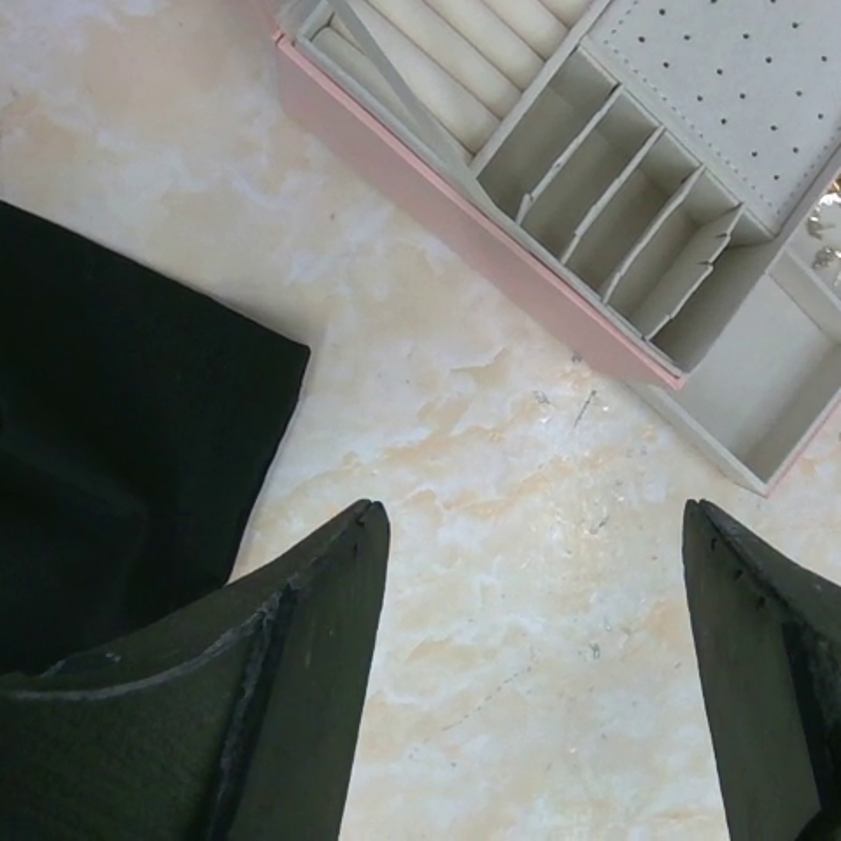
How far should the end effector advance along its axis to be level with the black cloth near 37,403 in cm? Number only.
8.2
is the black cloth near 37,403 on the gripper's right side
no
